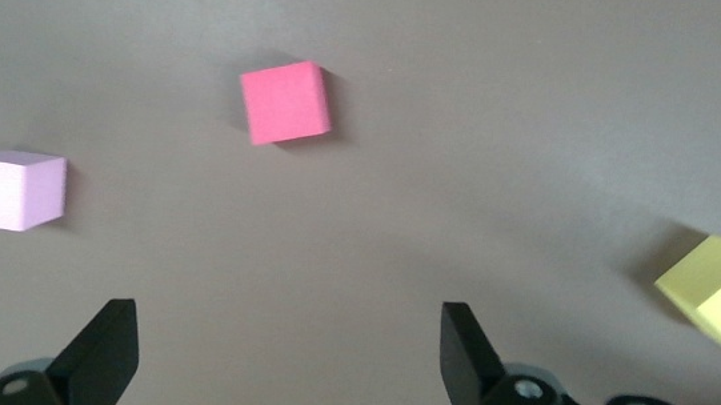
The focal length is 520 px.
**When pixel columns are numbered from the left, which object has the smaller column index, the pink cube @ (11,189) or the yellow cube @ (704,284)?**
the pink cube

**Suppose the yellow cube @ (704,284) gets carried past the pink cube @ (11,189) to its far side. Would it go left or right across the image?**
left

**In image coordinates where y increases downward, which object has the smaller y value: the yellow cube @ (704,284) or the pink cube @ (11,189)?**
the pink cube

